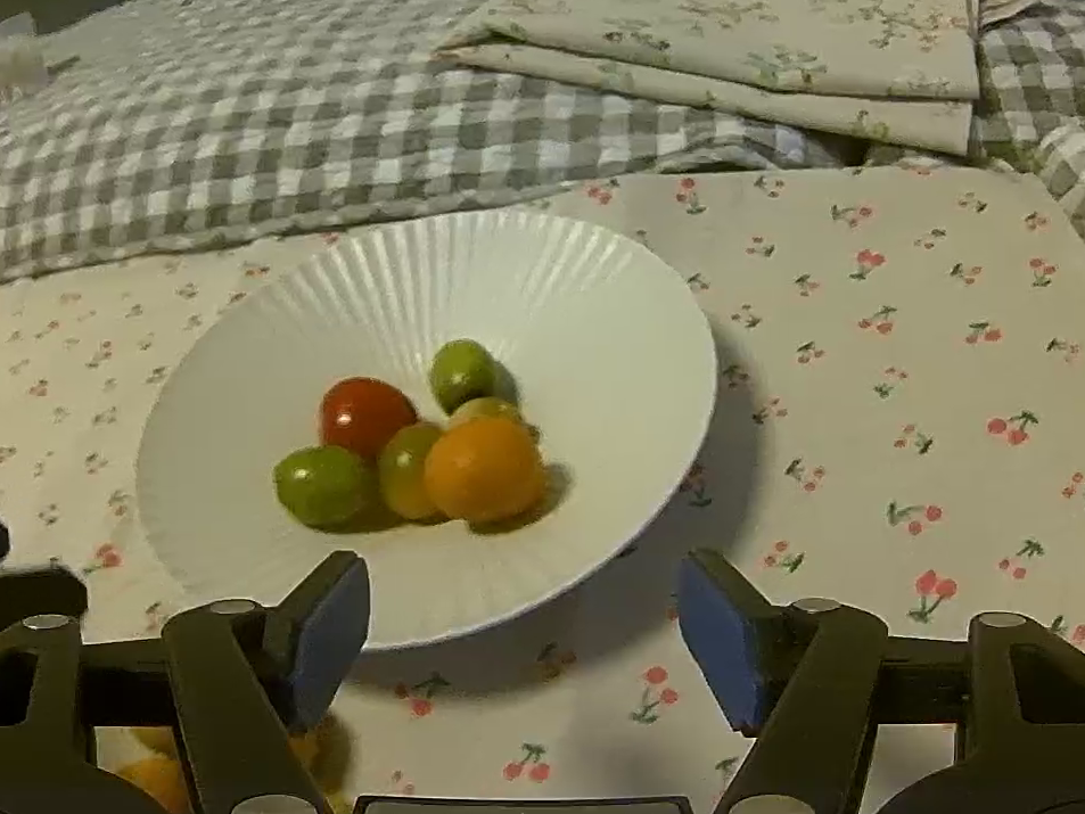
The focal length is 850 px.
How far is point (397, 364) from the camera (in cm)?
35.1
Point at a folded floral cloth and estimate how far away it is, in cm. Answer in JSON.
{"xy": [763, 32], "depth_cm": 44.7}
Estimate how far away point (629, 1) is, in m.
0.48
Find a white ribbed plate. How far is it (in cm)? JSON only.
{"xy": [297, 375], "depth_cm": 34.4}
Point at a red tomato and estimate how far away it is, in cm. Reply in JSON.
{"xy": [363, 417], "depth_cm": 30.1}
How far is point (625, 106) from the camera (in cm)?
43.4
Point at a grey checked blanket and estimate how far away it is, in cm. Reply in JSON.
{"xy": [249, 136], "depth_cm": 48.0}
